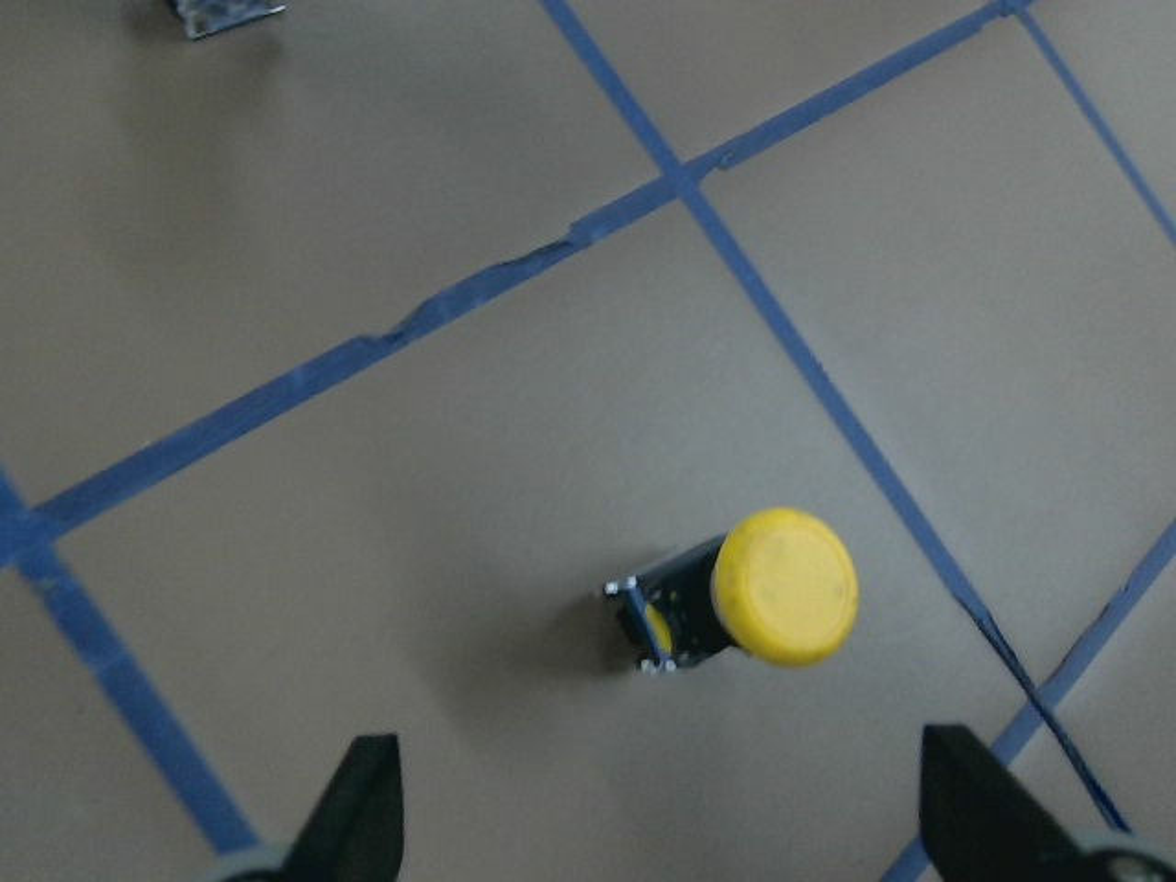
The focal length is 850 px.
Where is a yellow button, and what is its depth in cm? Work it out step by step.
Location: (785, 579)
Edge pixels: (784, 509), (784, 664)
Span in pixels = 664 - 509 = 155 px
Actual span ≈ 3.7 cm
Depth = focal length * actual span / span in pixels = 850 * 3.7 / 155 = 20.3 cm
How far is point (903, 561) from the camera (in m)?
0.31
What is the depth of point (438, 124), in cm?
28.3
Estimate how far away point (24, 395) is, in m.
0.22
